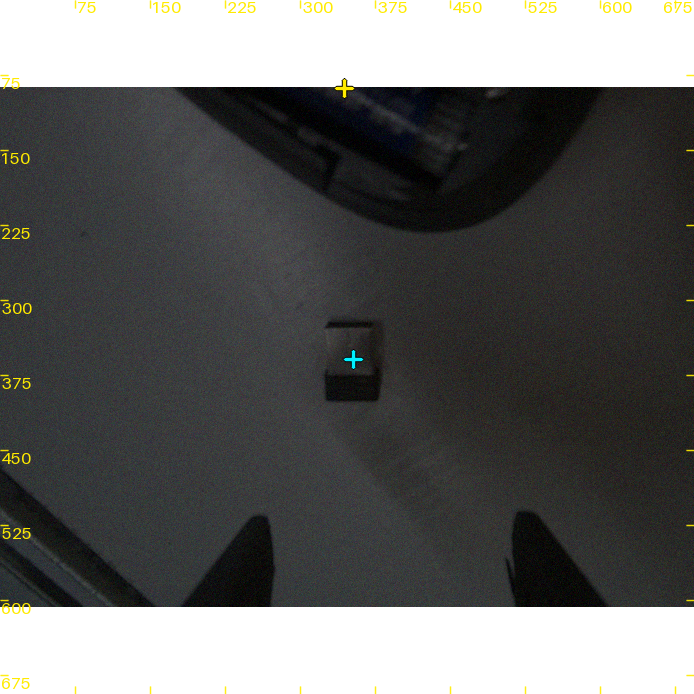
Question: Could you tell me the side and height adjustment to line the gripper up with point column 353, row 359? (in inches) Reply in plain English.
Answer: The move is 0.3 inches to the left and 1.0 inches up.

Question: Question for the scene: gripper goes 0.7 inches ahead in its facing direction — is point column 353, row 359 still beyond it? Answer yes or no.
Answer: yes

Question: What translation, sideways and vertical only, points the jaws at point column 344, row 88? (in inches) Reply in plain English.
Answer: Jog 0.3 inches to the left and 3.3 inches up.

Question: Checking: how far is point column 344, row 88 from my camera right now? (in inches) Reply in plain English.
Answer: 3.1 inches or so.

